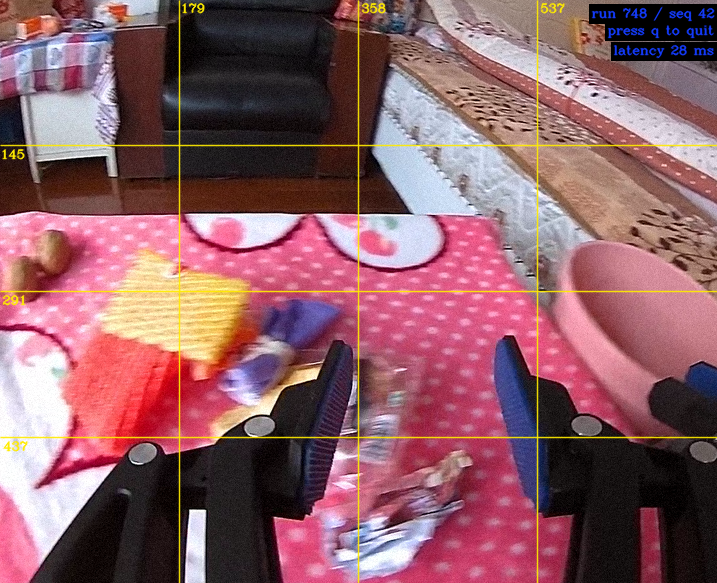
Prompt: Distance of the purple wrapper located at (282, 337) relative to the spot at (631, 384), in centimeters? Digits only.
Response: 24.4

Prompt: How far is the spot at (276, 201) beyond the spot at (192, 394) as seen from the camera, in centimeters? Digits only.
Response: 105.7

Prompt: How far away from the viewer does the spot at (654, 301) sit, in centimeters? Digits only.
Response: 38.3

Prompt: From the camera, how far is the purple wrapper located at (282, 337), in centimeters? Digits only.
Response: 24.0

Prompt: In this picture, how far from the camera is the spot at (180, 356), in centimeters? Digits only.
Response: 20.5

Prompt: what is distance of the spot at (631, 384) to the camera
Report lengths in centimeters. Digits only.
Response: 24.5

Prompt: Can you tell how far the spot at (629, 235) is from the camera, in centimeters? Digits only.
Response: 47.2

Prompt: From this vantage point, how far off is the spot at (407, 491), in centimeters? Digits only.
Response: 18.3

